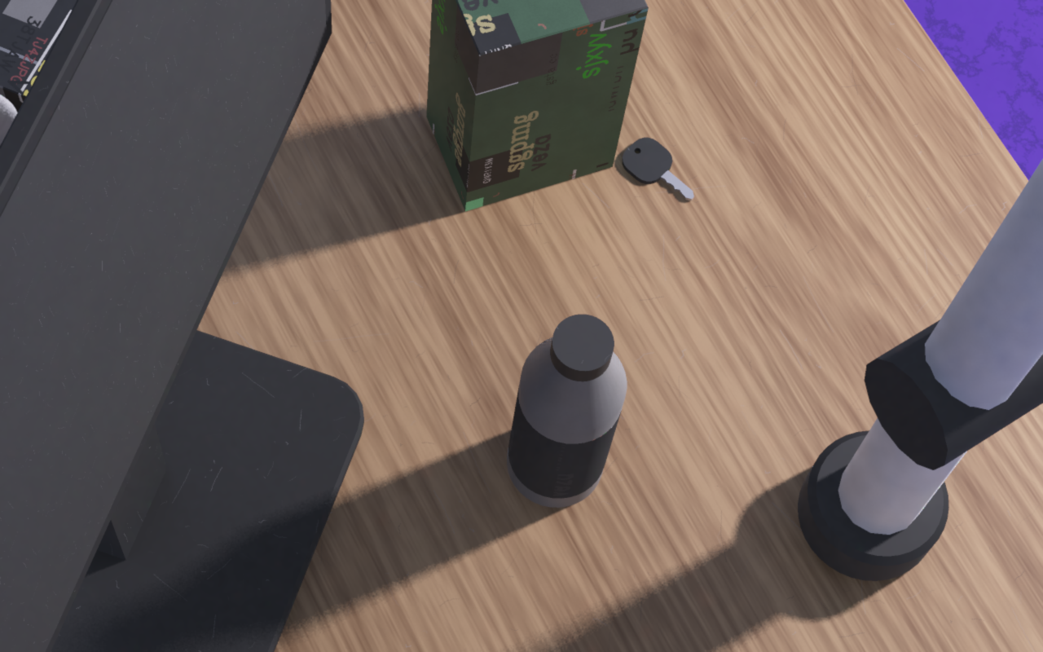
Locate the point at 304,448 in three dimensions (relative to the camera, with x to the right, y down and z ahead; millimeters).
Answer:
(-119, 67, 1068)

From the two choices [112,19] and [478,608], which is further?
[478,608]

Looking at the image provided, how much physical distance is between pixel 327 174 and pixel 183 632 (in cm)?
28.7

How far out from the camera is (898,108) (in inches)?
47.14

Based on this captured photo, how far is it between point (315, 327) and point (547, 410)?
0.646ft

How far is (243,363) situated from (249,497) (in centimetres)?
7.9

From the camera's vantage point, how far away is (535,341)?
1.11 meters

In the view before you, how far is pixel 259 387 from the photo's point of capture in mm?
1081

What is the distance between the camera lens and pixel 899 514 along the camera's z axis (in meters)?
1.01

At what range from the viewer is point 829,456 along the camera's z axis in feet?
3.48

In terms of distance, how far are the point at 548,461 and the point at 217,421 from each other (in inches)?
7.48

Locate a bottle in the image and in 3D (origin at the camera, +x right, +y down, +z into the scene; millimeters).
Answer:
[566,413], at (22, 43, 964)

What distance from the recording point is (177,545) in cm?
104.0

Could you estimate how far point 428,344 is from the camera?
43.70 inches

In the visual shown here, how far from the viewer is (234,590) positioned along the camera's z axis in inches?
40.63

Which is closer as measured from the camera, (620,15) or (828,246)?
(620,15)

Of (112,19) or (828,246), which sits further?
(828,246)

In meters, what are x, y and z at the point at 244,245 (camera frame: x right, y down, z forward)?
(-0.160, -0.046, 1.128)
